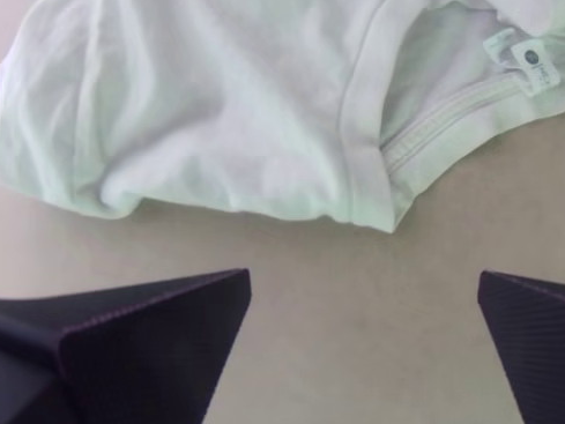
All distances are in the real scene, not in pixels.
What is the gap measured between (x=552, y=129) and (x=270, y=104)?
0.12 meters

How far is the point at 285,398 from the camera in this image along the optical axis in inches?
6.14

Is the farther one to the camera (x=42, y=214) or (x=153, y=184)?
(x=42, y=214)

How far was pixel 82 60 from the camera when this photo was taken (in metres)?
0.14

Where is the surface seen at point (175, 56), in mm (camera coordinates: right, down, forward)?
(-44, -59, 143)

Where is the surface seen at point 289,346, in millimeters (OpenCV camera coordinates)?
(1, 54, 156)

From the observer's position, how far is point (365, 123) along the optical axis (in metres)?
0.14

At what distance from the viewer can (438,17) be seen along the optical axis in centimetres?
14.8

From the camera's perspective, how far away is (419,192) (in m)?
0.15

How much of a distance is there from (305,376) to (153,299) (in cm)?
10.3

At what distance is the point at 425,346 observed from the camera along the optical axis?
0.479 feet

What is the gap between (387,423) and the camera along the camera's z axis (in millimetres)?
147

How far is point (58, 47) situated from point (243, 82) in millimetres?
90

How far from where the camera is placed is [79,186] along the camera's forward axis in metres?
0.15

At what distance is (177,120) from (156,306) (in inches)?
3.62

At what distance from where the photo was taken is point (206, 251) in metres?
0.16

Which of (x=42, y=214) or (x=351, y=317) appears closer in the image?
(x=351, y=317)

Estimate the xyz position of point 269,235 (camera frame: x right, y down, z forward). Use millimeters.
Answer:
(-5, 9, 159)

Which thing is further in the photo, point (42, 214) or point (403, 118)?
point (42, 214)

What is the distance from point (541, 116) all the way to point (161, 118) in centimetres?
15.5

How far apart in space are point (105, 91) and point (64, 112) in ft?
0.07
